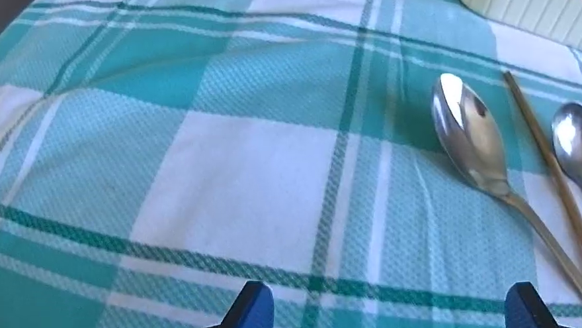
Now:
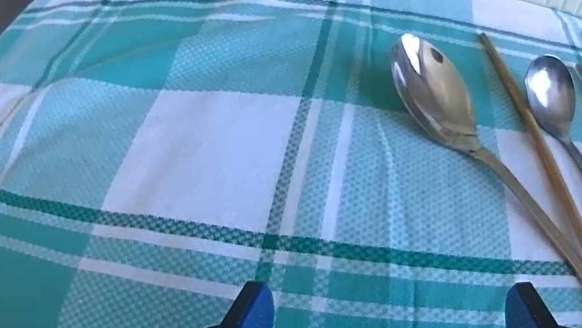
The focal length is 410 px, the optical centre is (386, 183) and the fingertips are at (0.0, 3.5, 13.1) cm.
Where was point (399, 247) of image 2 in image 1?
[440, 291]
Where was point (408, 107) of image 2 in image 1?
[446, 151]
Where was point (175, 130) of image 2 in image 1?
[208, 157]
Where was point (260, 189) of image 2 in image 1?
[302, 228]
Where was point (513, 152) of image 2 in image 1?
[539, 197]
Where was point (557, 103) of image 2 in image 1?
[580, 151]
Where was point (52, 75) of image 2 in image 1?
[66, 82]
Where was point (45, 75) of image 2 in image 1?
[58, 81]
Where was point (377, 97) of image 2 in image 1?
[413, 136]
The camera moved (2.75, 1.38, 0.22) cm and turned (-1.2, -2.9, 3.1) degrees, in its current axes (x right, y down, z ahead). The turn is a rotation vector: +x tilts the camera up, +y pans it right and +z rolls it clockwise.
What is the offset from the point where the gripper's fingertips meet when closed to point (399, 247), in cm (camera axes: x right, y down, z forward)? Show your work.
Same point in image 1: (440, 291)
Lens distortion: small
Without the rotation = (440, 291) rotated by (1.2, 2.9, -3.1) degrees = (466, 279)
Shift in x = 466 - 399 = 67 px
Pixels from centre = 466 - 386 = 80 px
Depth = (focal length * move right - pixels from centre * move ahead) / shift = (410 * 2.75 - 80 * 0.22) / 67 = (1127.5 - 17.6) / 67 = 1109.9 / 67 = 16.6 cm
Right of the camera = (x - centre x) * depth / focal length = (399 - 386) * 16.6 / 410 = 0.5 cm
Down from the camera = (y - centre y) * depth / focal length = (247 - 183) * 16.6 / 410 = 2.6 cm
From the fingertips = (right, down, depth) - fingertips = (0.5, 2.6, 16.6) - (0.0, 3.5, 13.1) = (0.5, -0.9, 3.5) cm
Between the fingers? no
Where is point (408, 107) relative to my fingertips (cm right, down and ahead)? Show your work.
Same point in image 1: (446, 151)
Lens distortion: small
Without the rotation = (446, 151) rotated by (1.2, 2.9, -3.1) degrees = (465, 138)
Shift in x = 465 - 408 = 57 px
Pixels from centre = 465 - 386 = 79 px
Depth = (focal length * move right - pixels from centre * move ahead) / shift = (410 * 2.75 - 79 * 0.22) / 57 = (1127.5 - 17.38) / 57 = 1110.12 / 57 = 19.5 cm
Right of the camera = (x - centre x) * depth / focal length = (408 - 386) * 19.5 / 410 = 1.0 cm
Down from the camera = (y - centre y) * depth / focal length = (107 - 183) * 19.5 / 410 = -3.6 cm
From the fingertips = (right, down, depth) - fingertips = (1.0, -3.6, 19.5) - (0.0, 3.5, 13.1) = (1.0, -7.1, 6.4) cm
Between the fingers? no
